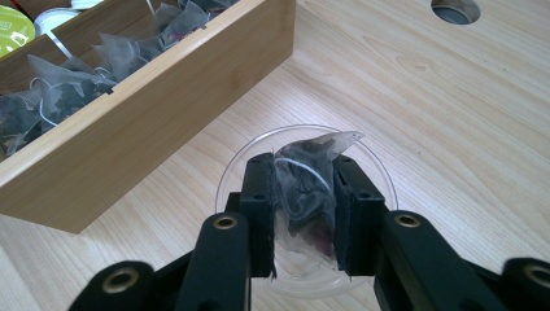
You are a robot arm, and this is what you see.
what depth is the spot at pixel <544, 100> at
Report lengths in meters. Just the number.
0.244
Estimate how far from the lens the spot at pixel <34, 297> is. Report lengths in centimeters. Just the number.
17.9
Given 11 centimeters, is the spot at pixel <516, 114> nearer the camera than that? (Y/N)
N.
